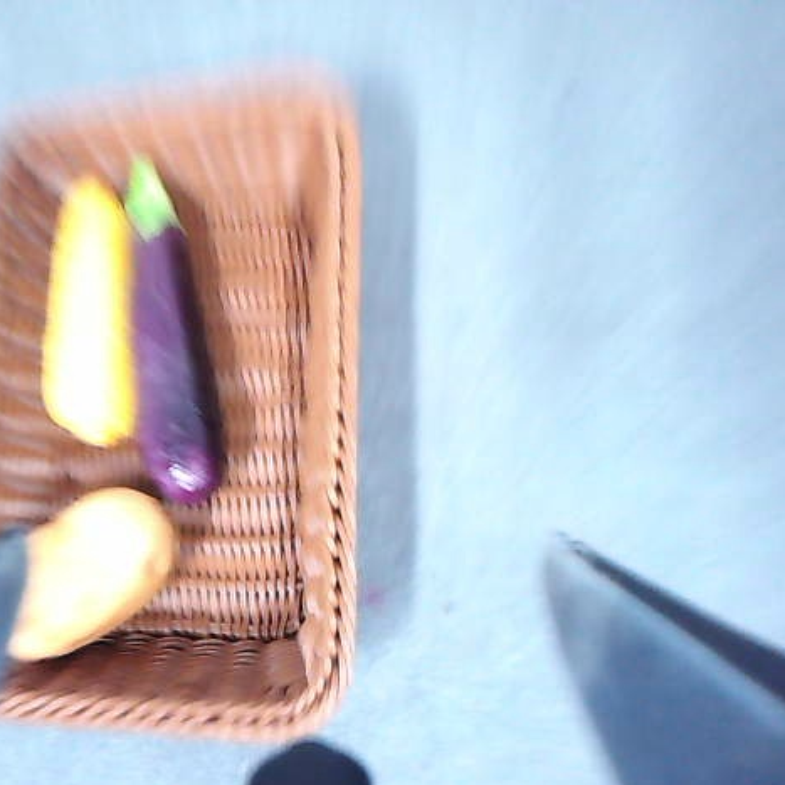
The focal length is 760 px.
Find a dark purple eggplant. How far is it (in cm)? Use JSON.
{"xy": [177, 402], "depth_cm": 35.8}
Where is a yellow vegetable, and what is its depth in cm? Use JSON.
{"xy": [88, 360], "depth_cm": 36.8}
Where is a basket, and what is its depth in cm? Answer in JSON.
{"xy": [281, 345], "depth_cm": 39.4}
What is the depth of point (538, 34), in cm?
39.6
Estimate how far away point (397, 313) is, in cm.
39.1
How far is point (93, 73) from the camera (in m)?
0.455
